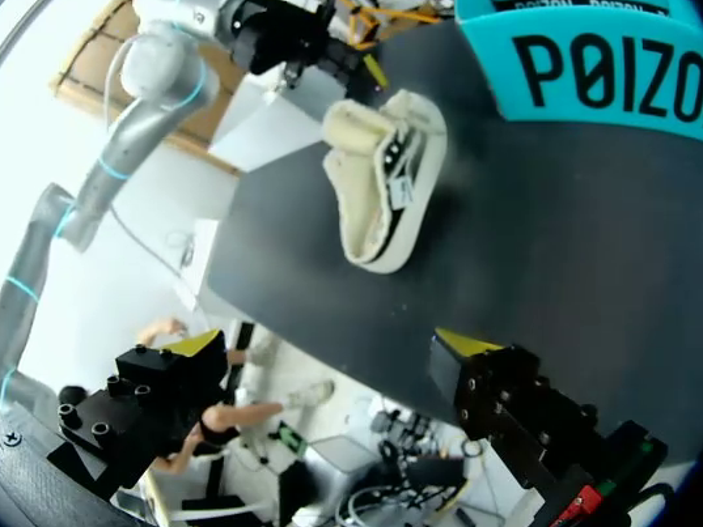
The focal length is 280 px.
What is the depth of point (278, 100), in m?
0.453
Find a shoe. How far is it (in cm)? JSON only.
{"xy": [382, 166], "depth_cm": 28.2}
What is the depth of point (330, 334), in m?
0.376
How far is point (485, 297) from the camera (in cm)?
24.6
